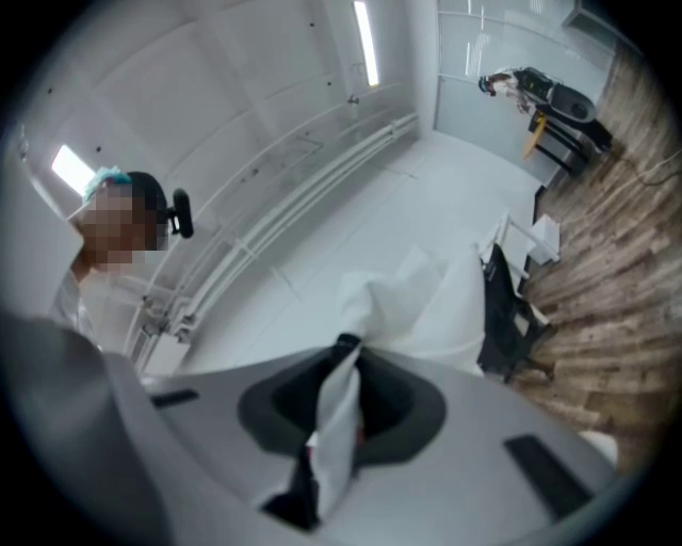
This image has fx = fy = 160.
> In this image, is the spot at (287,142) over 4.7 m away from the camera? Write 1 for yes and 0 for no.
0
